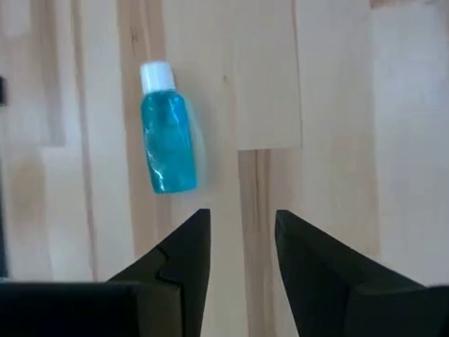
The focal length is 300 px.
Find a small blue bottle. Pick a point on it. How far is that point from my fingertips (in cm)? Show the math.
Where the fingertips would meet: pixel (243, 221), depth: about 10.9 cm
Small blue bottle: pixel (167, 142), depth: about 20.7 cm
Forward = object depth - fingertip depth = 20.7 - 10.9 = 9.8 cm
Right of the fingertips: about -4.2 cm
Down from the fingertips: about -3.7 cm
Total distance = sqrt(forward^2 + right^2 + down^2) = sqrt(9.8^2 + (-4.2)^2 + (-3.7)^2) = 11.3 cm
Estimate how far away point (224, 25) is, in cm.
20.8
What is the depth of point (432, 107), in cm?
17.4
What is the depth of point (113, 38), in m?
0.236
